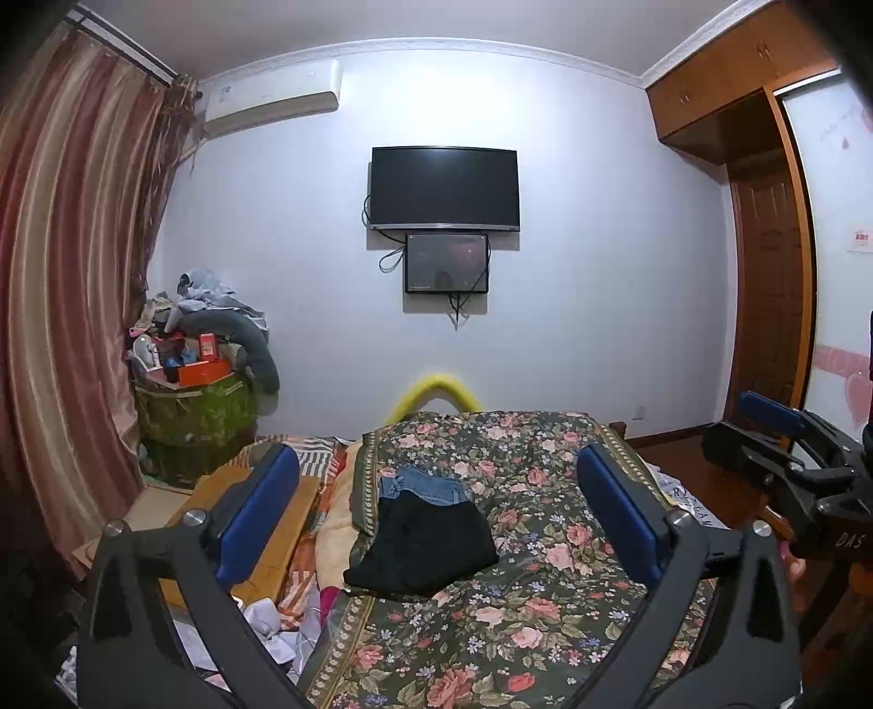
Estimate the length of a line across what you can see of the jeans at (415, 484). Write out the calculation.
Actual size ≈ 20.3 cm
Edge pixels: (379, 479), (464, 491)
Size in pixels = √((464 − 379)² + (491 − 479)²) = 86 px
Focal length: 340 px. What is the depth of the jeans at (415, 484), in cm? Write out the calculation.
Depth = focal length × actual size ÷ size in pixels = 340 × 20.3 ÷ 86 = 80.3 cm
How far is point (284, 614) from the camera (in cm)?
41.8
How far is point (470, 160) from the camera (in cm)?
146.4
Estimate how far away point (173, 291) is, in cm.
152.8
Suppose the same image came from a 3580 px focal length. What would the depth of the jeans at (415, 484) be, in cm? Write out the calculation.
Depth = focal length × actual size ÷ size in pixels = 3580 × 20.3 ÷ 86 = 845.0 cm
